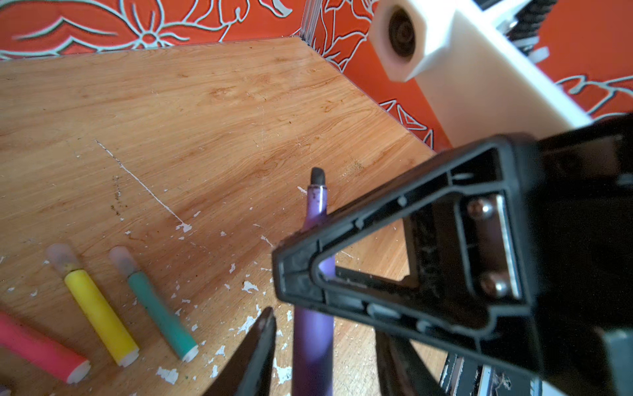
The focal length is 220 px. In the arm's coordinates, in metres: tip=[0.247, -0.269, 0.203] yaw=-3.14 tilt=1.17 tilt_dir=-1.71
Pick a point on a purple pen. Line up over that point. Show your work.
Purple pen: at (313, 323)
Going straight down, the gripper lands at: (319, 319)
Error right in the image ≈ -0.007 m
Error up in the image ≈ -0.004 m
Image right, in the arm's axes = (cos(yaw), sin(yaw)) = (cos(-3.14), sin(-3.14)) = (-1.000, -0.002)
Image up, in the arm's axes = (-sin(yaw), cos(yaw)) = (0.002, -1.000)
Move = error right · image right + error up · image up = -0.007 · (-1.000, -0.002) + (-0.004) · (0.002, -1.000) = (0.007, 0.004) m
Target = tip + move = (0.247, -0.269) + (0.007, 0.004) = (0.254, -0.265) m
Length of the move = √(0.007² + 0.004²) = 0.008 m
Lined up to begin with (within 0.02 m)? 0.008 < 0.02, so yes
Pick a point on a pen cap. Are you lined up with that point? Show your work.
Pen cap: at (122, 259)
Going straight down, the gripper lands at: (319, 319)
Error right in the image ≈ -0.160 m
Error up in the image ≈ 0.076 m
Image right, in the arm's axes = (cos(yaw), sin(yaw)) = (cos(-3.14), sin(-3.14)) = (-1.000, -0.002)
Image up, in the arm's axes = (-sin(yaw), cos(yaw)) = (0.002, -1.000)
Move = error right · image right + error up · image up = -0.160 · (-1.000, -0.002) + 0.076 · (0.002, -1.000) = (0.160, -0.076) m
Target = tip + move = (0.247, -0.269) + (0.160, -0.076) = (0.407, -0.345) m
Length of the move = √(0.160² + (-0.076)²) = 0.177 m
Lined up (within 0.02 m)? 0.177 ≥ 0.02, so no
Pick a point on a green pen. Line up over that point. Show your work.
Green pen: at (181, 341)
Going straight down, the gripper lands at: (319, 319)
Error right in the image ≈ -0.082 m
Error up in the image ≈ 0.011 m, after correcting for the viewing angle (in raw pixels, the point is below the landing spot)
Image right, in the arm's axes = (cos(yaw), sin(yaw)) = (cos(-3.14), sin(-3.14)) = (-1.000, -0.002)
Image up, in the arm's axes = (-sin(yaw), cos(yaw)) = (0.002, -1.000)
Move = error right · image right + error up · image up = -0.082 · (-1.000, -0.002) + 0.011 · (0.002, -1.000) = (0.082, -0.011) m
Target = tip + move = (0.247, -0.269) + (0.082, -0.011) = (0.329, -0.280) m
Length of the move = √(0.082² + (-0.011)²) = 0.083 m
Lined up to begin with (within 0.02 m)? 0.083 ≥ 0.02, so no
